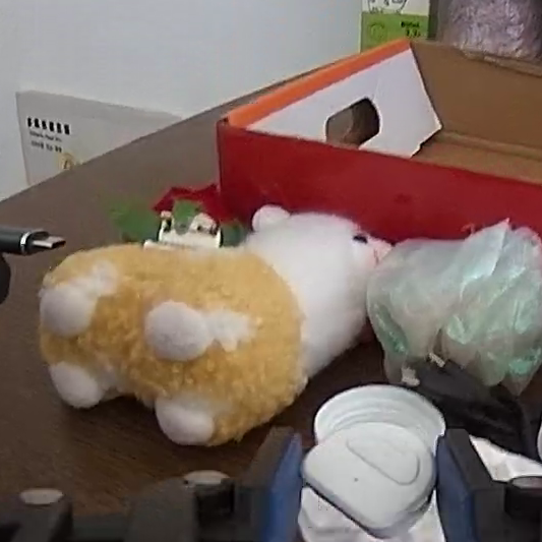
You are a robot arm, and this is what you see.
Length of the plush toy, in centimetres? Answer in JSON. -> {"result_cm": 11.6}
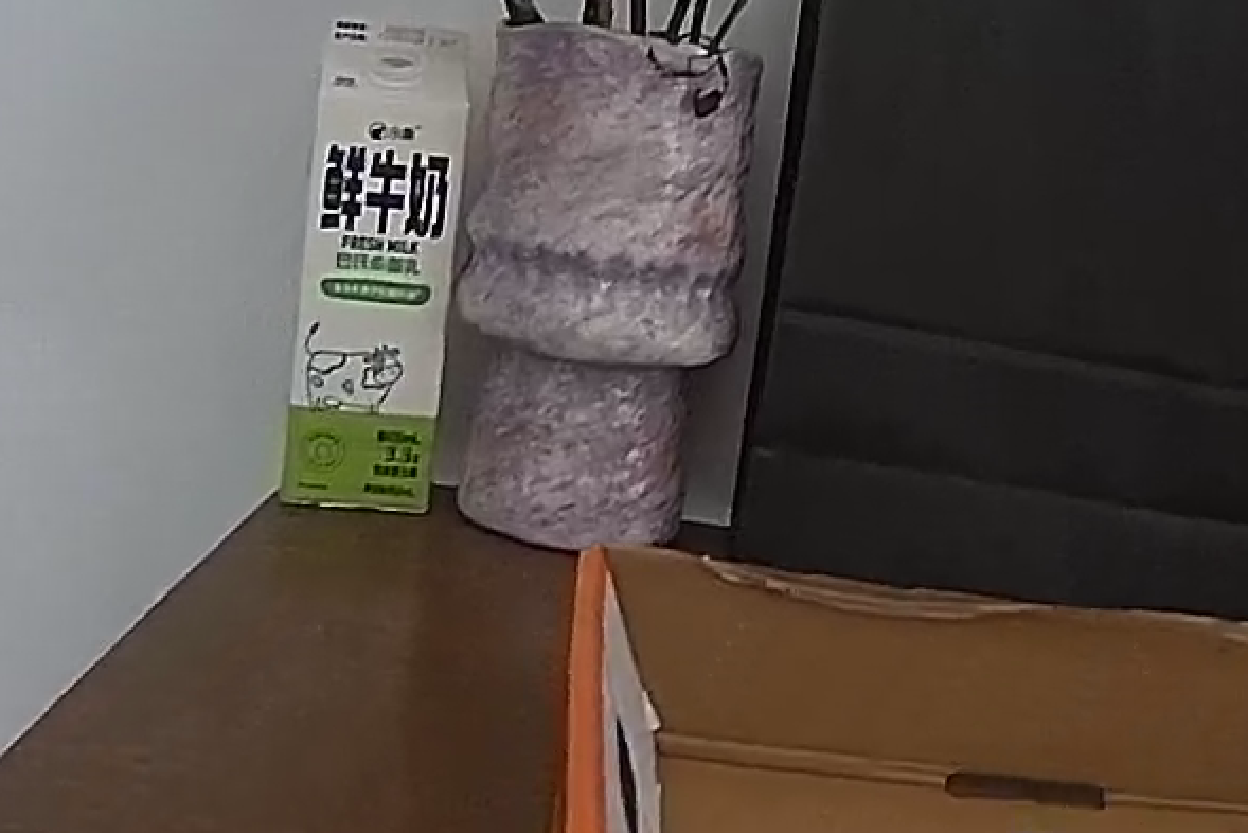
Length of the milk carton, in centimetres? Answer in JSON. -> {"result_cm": 22.8}
